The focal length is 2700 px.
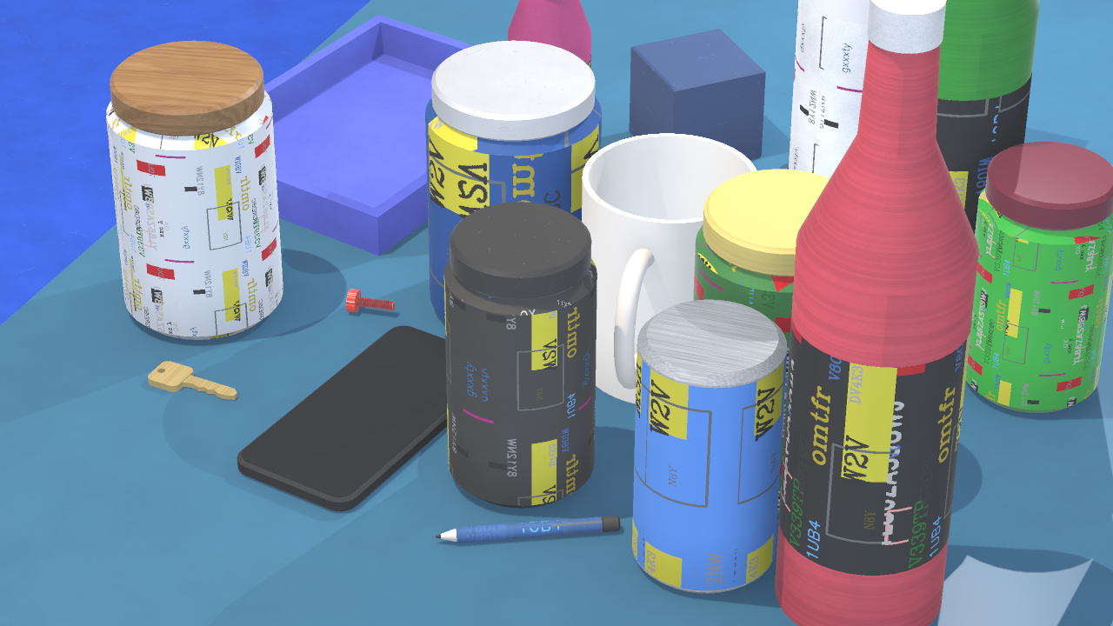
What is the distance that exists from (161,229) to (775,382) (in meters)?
0.353

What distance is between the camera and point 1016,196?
4.224 feet

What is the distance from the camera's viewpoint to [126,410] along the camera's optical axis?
1.348 m

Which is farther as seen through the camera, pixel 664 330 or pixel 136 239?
pixel 136 239

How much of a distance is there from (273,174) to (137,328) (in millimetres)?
112

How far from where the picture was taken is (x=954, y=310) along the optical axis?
111.4cm

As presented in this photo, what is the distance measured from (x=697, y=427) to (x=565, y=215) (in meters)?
0.133

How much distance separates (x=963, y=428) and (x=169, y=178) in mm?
412

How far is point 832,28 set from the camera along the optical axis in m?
1.384

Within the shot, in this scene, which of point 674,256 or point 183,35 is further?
point 183,35

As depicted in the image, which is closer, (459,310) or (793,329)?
(793,329)

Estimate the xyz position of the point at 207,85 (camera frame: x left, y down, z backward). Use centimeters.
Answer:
(17.4, -11.3, -134.6)

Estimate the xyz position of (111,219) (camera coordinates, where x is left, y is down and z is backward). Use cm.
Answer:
(45.2, -9.5, -274.5)

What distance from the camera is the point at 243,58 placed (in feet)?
4.493

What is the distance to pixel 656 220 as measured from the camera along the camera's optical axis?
1.294m

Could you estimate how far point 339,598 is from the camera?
1226 mm

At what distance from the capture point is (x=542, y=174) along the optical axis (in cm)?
134.0
